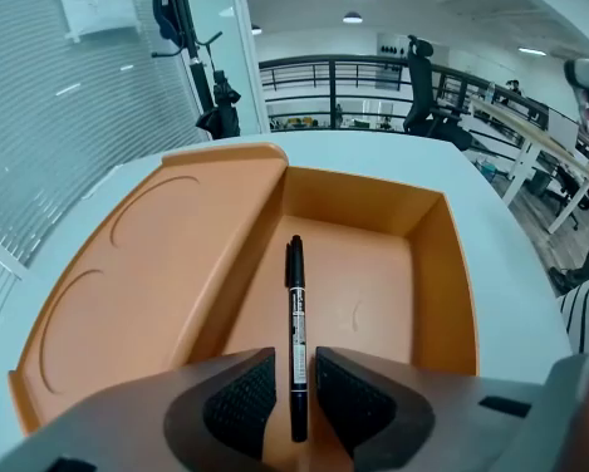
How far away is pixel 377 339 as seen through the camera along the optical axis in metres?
0.110

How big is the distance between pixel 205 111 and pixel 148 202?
754mm

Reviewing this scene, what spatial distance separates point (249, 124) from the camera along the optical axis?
1.740 metres

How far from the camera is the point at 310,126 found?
235.2cm

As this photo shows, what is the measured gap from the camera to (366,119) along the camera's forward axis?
2171mm

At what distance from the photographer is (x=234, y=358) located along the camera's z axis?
0.079 metres

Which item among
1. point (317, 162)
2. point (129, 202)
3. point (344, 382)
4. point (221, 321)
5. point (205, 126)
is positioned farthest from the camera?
point (205, 126)

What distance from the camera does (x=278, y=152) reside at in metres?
0.149

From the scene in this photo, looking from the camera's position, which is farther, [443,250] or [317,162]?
[317,162]

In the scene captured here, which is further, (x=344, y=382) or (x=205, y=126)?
(x=205, y=126)

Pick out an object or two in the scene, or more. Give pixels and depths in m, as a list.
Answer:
- black marker pen [294,329]: 0.118 m

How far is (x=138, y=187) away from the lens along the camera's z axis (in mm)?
157

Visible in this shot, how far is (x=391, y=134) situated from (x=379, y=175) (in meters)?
0.187

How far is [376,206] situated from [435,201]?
0.048m

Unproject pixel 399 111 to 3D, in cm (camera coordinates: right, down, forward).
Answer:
(129.4, -159.2, 199.1)

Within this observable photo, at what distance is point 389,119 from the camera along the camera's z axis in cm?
207.2

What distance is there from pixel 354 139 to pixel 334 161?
0.344 ft

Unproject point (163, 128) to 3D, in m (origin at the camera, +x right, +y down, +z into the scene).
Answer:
(-0.621, -0.529, 0.757)
